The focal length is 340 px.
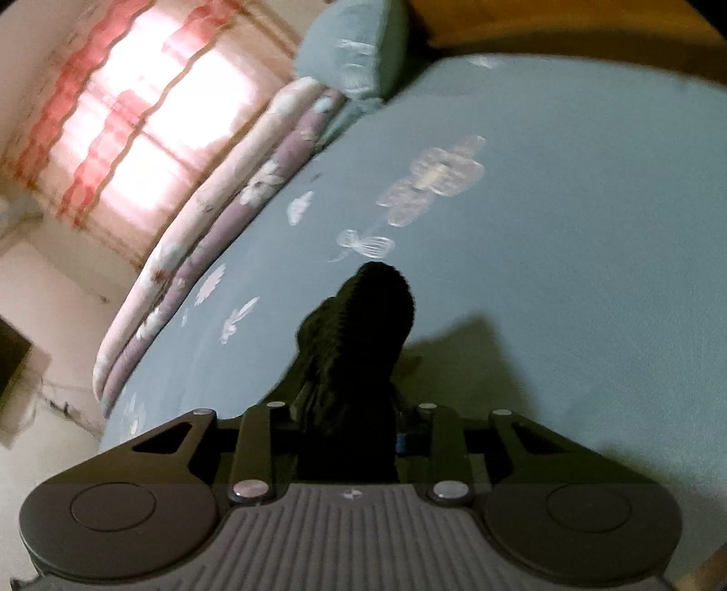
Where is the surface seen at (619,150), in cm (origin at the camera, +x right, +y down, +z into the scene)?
(22.3, -13.8, 19.6)

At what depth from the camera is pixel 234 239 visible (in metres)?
1.05

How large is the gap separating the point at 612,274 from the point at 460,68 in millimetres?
609

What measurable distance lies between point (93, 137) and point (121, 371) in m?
1.97

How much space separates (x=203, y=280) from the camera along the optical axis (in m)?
1.03

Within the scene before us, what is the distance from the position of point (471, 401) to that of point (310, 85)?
1.00 meters

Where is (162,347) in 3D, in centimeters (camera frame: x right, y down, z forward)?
(-64.4, 11.0, 100.6)

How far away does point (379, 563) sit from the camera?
0.04m

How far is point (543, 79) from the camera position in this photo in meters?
0.32

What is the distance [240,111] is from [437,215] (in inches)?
91.71

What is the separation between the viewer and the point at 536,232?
0.23m

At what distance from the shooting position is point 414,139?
0.49 m

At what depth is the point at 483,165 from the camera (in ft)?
1.06

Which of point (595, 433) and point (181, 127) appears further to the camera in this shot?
point (181, 127)

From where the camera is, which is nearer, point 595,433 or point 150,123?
point 595,433

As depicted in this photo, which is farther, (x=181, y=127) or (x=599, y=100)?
(x=181, y=127)

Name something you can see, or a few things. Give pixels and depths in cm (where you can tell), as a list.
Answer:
- curtained window [136, 91]
- black cloth [359, 328]
- rolled floral quilt [218, 237]: 102.8 cm

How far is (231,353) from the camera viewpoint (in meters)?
0.52
